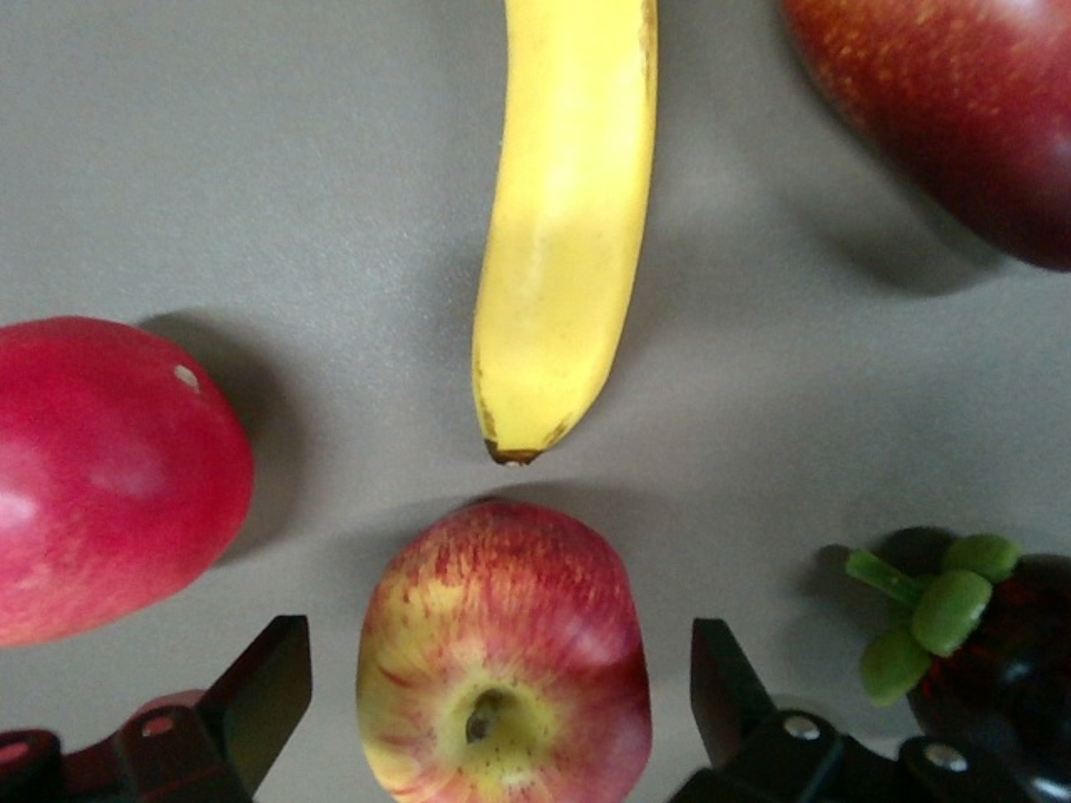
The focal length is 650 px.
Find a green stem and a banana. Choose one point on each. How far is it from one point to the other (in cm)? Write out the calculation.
Green stem: at (951, 613), depth ≈ 15.4 cm
Banana: at (559, 236), depth ≈ 14.3 cm
Offset in the image plane ≈ 12.8 cm
Depth offset = 15.4 - 14.3 = 1.1 cm
Total distance = √(offset in the image plane² + depth offset²) = √(12.8² + 1.1²) = 12.8 cm
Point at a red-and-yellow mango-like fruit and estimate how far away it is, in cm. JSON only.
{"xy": [954, 119], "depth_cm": 12.8}
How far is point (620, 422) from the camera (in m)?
0.185
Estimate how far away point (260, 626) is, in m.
0.201
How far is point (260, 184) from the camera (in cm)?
17.7
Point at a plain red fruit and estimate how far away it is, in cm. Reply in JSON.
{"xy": [102, 477], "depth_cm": 12.9}
